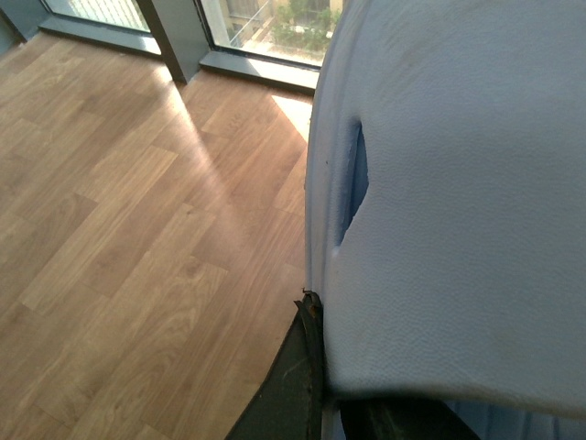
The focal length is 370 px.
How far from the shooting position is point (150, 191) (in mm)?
1027

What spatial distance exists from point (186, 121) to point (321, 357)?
1248mm

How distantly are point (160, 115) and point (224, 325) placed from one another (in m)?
0.814

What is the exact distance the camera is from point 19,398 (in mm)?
755

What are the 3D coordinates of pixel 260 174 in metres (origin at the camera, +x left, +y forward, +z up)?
(0.088, 1.011, 0.137)

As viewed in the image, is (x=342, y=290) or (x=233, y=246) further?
(x=233, y=246)

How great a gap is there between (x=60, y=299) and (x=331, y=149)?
978 mm

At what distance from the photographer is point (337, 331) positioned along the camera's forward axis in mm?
72

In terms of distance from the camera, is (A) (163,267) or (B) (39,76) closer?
(A) (163,267)

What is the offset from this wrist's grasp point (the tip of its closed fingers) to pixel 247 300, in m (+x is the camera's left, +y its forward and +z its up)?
(0.107, 0.695, -0.143)

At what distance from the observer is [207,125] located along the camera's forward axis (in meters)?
1.184

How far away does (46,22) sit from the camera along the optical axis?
1.694m

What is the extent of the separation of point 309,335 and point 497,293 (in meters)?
0.035

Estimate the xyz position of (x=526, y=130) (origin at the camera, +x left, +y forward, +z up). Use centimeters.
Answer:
(-4.0, 6.2, 1.6)

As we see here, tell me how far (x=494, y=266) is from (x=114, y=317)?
2.946ft

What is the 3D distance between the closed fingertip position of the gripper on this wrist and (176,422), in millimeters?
713

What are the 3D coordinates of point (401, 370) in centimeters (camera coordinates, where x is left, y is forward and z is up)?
(-1.9, 6.3, -2.5)

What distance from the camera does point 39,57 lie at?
5.182 feet

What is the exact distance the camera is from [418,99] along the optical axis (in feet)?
0.232

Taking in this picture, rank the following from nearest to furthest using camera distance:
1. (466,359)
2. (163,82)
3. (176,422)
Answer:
(466,359), (176,422), (163,82)

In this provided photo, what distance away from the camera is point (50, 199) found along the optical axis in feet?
3.482

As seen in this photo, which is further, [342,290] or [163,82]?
[163,82]

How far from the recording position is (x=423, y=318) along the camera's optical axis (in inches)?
2.47

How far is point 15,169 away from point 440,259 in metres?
1.448

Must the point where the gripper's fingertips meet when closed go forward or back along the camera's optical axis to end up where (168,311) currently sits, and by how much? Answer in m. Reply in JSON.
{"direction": "forward", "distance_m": 0.708}

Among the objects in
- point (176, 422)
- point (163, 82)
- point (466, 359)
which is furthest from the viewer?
point (163, 82)

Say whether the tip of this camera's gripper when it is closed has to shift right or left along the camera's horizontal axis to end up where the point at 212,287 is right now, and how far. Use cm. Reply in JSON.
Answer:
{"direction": "left", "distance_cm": 18.9}
